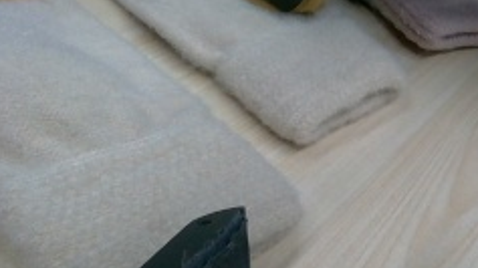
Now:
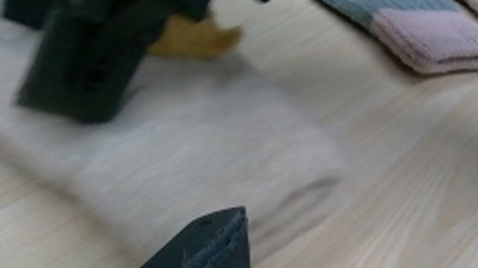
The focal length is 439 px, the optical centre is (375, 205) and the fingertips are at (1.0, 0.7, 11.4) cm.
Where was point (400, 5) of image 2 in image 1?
out of view
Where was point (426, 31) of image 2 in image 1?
[430, 4]
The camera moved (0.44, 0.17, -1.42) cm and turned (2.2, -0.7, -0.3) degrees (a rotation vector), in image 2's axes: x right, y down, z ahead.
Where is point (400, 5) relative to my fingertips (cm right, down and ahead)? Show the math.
Same point in image 1: out of view, so can't triangulate
Estimated depth ~ 29.0 cm
Right of the camera ~ 1.6 cm
Down from the camera ~ -13.4 cm
From the fingertips = (right, down, depth) - fingertips = (1.6, -13.4, 29.0) - (1.0, 0.7, 11.4) = (0.6, -14.1, 17.6) cm
Between the fingers? no
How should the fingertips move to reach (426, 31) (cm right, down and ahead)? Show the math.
Same point in image 1: (430, 4)
Lens distortion: small
With the camera's turn undone = (430, 4) rotated by (-2.2, 0.7, 0.3) degrees = (435, 24)
Parallax in x = 435 - 426 = 9 px, too small to triangulate
Estimated depth ~ 26.6 cm
Right of the camera = (x - centre x) * depth / focal length = (426 - 375) * 26.6 / 439 = 3.1 cm
Down from the camera = (y - centre y) * depth / focal length = (31 - 205) * 26.6 / 439 = -10.5 cm
From the fingertips = (right, down, depth) - fingertips = (3.1, -10.5, 26.6) - (1.0, 0.7, 11.4) = (2.1, -11.2, 15.2) cm
Between the fingers? no
